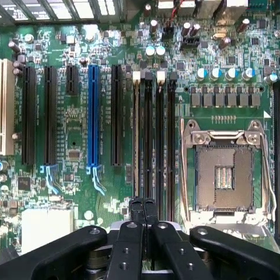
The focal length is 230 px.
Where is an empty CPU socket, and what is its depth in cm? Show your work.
Position in the image: (225, 174)
Edge pixels: (224, 146), (224, 210)
Span in the image = 210 - 146 = 64 px
Real span ≈ 5.6 cm
Distance = focal length · real span / span in the image = 230 · 5.6 / 64 = 20.1 cm
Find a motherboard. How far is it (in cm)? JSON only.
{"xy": [78, 135], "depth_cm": 21.2}
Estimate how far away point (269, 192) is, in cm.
19.9
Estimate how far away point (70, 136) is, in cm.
21.2
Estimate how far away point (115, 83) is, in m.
0.203
